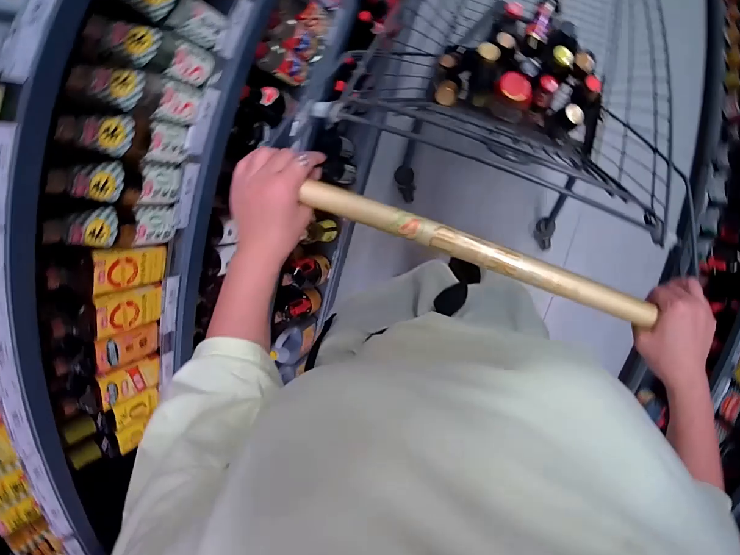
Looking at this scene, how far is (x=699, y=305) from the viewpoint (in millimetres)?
269

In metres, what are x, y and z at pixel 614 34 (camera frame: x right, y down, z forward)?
(0.563, -0.559, 0.590)

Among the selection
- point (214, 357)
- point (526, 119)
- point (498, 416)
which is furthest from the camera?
point (526, 119)

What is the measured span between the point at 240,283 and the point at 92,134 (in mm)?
280

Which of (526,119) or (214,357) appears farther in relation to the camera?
(526,119)

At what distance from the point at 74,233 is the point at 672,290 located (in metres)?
0.697

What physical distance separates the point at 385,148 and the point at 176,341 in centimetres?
91.7

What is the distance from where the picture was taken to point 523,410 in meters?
0.170

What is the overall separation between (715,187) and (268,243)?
1.368 meters

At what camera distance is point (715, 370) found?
666 mm

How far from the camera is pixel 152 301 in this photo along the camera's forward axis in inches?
20.83

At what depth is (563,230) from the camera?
3.598ft

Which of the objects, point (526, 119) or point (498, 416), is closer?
point (498, 416)

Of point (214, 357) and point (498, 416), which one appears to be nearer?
point (498, 416)

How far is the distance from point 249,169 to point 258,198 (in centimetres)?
3.5

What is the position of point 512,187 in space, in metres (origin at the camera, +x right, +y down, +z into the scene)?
(0.486, -0.305, 1.187)

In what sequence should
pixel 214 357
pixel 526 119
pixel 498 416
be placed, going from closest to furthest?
pixel 498 416 < pixel 214 357 < pixel 526 119

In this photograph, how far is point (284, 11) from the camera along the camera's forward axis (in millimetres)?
593

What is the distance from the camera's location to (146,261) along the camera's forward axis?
1.647ft

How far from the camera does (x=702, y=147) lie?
922mm

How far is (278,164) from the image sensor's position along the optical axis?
34.1 centimetres

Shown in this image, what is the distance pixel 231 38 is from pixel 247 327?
431mm

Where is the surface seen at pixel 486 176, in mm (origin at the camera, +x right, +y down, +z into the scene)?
(395, -343, 1202)
